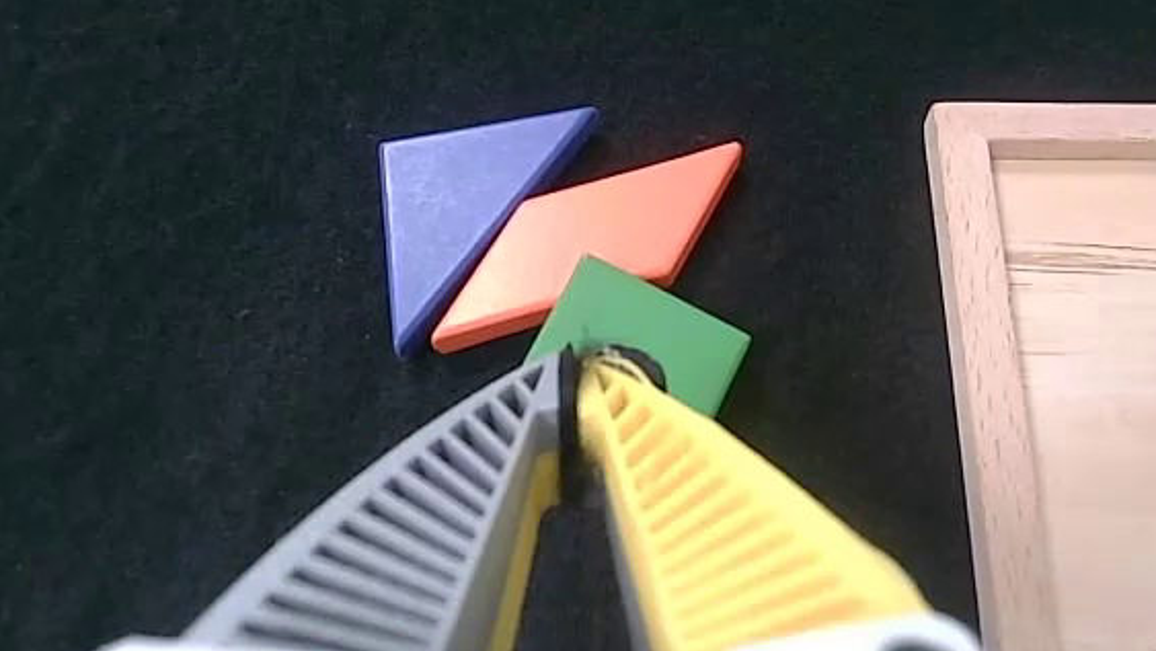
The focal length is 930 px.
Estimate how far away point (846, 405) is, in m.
0.177
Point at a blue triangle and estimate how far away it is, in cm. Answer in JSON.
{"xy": [454, 183], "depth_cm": 18.9}
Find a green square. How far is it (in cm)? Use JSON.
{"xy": [604, 307], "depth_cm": 17.0}
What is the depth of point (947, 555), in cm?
16.5
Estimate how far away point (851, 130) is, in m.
0.201
